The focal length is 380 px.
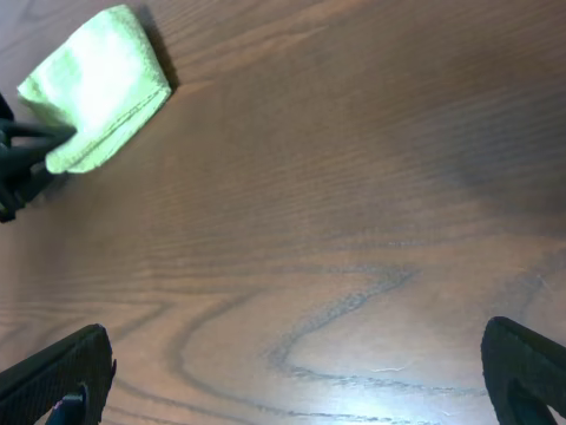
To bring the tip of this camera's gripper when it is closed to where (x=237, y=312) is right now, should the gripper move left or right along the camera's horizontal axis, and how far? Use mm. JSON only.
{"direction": "left", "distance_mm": 34}

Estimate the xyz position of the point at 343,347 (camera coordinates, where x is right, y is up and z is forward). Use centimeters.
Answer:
(3.7, -8.2, 23.3)

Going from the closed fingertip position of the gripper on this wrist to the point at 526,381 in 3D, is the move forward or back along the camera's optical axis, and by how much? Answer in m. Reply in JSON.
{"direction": "back", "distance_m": 0.018}

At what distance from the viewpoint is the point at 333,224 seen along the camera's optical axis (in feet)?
0.815

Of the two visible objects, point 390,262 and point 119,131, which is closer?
point 390,262

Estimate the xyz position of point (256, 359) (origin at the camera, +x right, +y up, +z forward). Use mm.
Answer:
(-18, -101, 263)

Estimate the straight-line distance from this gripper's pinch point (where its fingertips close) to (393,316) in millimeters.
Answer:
142

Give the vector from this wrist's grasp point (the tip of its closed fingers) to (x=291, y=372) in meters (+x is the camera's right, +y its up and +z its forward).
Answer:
(0.005, -0.069, 0.153)

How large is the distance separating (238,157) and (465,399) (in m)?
0.216

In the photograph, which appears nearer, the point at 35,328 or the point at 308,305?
the point at 308,305

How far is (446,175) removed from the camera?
0.710ft

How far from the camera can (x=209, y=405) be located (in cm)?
27.8

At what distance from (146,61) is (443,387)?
0.339 metres

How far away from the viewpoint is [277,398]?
0.251m

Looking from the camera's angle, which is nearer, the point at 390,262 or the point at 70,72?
the point at 390,262

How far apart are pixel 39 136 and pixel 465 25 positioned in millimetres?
389

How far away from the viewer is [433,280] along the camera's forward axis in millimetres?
212

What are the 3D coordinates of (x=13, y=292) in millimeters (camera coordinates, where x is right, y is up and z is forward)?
(-312, -92, 443)

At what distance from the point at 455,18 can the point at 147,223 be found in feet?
0.925

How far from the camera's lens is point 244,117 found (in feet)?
0.991

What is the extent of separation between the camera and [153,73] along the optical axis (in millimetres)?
340

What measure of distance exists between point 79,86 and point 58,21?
0.181m

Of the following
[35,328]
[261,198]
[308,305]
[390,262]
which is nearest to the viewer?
[390,262]

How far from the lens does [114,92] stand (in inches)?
13.99

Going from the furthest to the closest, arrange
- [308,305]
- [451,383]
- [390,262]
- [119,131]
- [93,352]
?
1. [119,131]
2. [308,305]
3. [390,262]
4. [451,383]
5. [93,352]

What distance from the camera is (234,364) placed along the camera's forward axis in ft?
0.893

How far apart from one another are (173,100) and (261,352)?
0.232 metres
